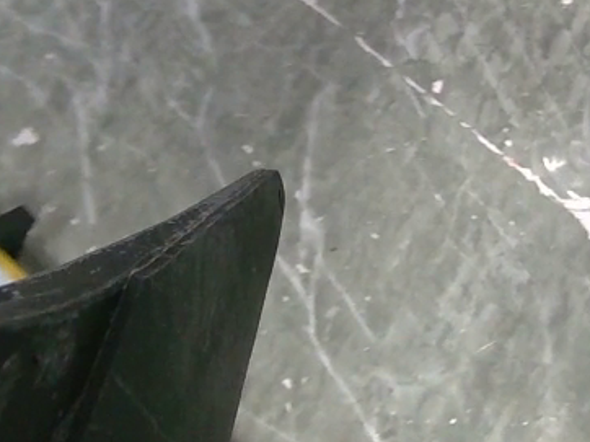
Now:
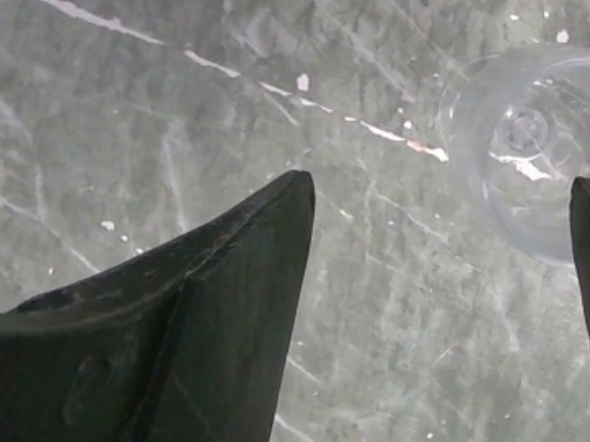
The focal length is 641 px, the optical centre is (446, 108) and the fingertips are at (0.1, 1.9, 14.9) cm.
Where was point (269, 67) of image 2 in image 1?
[415, 67]
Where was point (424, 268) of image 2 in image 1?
[490, 264]
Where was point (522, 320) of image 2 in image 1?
[559, 336]
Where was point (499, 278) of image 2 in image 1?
[549, 291]
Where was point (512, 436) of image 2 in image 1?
out of view
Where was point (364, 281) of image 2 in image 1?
[437, 259]
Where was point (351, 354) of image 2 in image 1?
[407, 321]
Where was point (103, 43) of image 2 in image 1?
[297, 12]
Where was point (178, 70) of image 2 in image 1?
[345, 49]
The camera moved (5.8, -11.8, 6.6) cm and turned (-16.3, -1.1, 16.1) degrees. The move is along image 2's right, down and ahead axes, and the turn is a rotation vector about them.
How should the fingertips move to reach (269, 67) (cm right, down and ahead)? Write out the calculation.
Match in image 1: (415, 67)
Lens distortion: small
With the camera's turn undone = (415, 67) rotated by (16.3, 1.1, -16.1) degrees = (388, -113)
Disparity in y = -113 − 67 = -180 px
Pixels from centre = -113 − 108 = -221 px
Depth = (focal length × move down − pixels from centre × move ahead) / disparity = (641 × (-11.8) − (-221) × 6.6) / (-180) = (-7563.8 − (-1458.6)) / (-180) = -6105.2 / (-180) = 33.9 cm
Right of the camera = (x − centre x) × depth / focal length = (269 − 446) × 33.9 / 641 = -9.4 cm
Down from the camera = (y − centre y) × depth / focal length = (67 − 108) × 33.9 / 641 = -2.2 cm
Offset = (right, down, depth) − fingertips = (-9.4, -2.2, 33.9) − (0.1, 1.9, 14.9) = (-9.5, -4.1, 19.0) cm
Between the fingers? no
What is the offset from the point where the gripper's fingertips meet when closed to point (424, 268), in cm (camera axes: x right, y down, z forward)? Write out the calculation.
Match in image 1: (490, 264)
Lens distortion: small
With the camera's turn undone = (490, 264) rotated by (16.3, 1.1, -16.1) degrees = (516, 62)
Disparity in y = 62 − 268 = -206 px
Pixels from centre = 62 − 108 = -46 px
Depth = (focal length × move down − pixels from centre × move ahead) / disparity = (641 × (-11.8) − (-46) × 6.6) / (-206) = (-7563.8 − (-303.6)) / (-206) = -7260.2 / (-206) = 35.2 cm
Right of the camera = (x − centre x) × depth / focal length = (424 − 446) × 35.2 / 641 = -1.2 cm
Down from the camera = (y − centre y) × depth / focal length = (268 − 108) × 35.2 / 641 = 8.8 cm
Offset = (right, down, depth) − fingertips = (-1.2, 8.8, 35.2) − (0.1, 1.9, 14.9) = (-1.3, 6.9, 20.3) cm
Between the fingers? no
